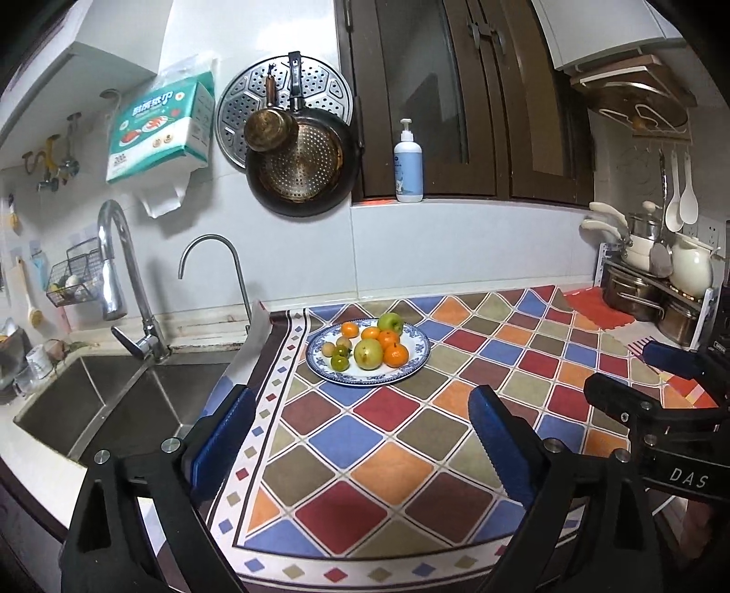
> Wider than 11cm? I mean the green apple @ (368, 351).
No.
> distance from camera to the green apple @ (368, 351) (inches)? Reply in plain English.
In this image, the depth of the green apple @ (368, 351) is roughly 17.1in.
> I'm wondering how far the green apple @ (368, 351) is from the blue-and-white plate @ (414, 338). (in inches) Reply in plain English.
The Euclidean distance from the blue-and-white plate @ (414, 338) to the green apple @ (368, 351) measures 4.7in.
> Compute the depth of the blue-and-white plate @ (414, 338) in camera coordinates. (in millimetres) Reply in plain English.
The distance between the lens and the blue-and-white plate @ (414, 338) is 514mm.
